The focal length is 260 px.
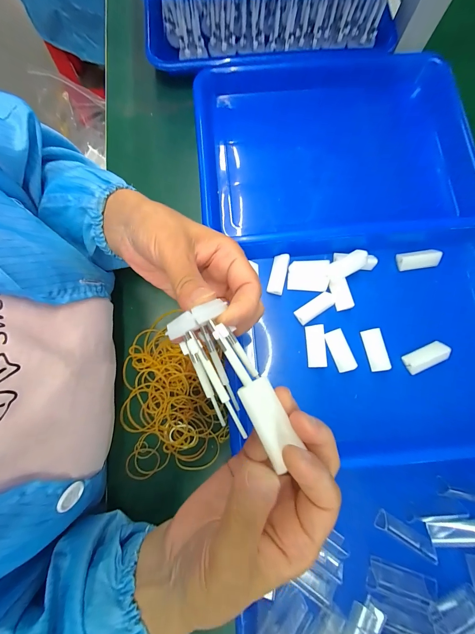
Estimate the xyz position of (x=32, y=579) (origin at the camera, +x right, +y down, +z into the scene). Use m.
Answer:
(-0.163, 0.209, 0.210)

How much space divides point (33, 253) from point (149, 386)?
0.547 ft

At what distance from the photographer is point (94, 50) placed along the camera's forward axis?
888 millimetres

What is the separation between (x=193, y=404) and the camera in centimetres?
28.9

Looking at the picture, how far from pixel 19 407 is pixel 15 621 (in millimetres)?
157

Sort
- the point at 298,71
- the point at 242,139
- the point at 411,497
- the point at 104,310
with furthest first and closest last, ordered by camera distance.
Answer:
the point at 242,139, the point at 298,71, the point at 411,497, the point at 104,310

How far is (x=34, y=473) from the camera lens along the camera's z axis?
0.560 ft

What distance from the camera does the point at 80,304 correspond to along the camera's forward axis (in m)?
0.212

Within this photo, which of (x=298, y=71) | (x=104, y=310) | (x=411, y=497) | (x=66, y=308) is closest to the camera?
(x=66, y=308)

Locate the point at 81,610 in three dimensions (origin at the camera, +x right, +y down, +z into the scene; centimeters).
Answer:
(-10.5, 19.8, 17.8)

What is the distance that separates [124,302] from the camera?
1.018ft

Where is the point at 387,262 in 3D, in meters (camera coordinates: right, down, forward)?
(0.181, -0.066, 0.320)

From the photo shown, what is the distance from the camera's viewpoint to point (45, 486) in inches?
6.90

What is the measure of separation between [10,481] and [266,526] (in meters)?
0.156

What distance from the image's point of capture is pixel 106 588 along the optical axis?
17.7 cm

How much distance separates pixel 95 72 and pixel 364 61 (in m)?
1.404

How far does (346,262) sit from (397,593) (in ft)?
1.072

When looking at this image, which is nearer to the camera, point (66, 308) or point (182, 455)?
point (66, 308)

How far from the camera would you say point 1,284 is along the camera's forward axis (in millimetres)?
158

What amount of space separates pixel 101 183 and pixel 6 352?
153 mm

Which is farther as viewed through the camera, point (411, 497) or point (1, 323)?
point (411, 497)

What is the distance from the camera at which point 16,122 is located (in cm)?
22.6

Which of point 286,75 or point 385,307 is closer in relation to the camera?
point 385,307
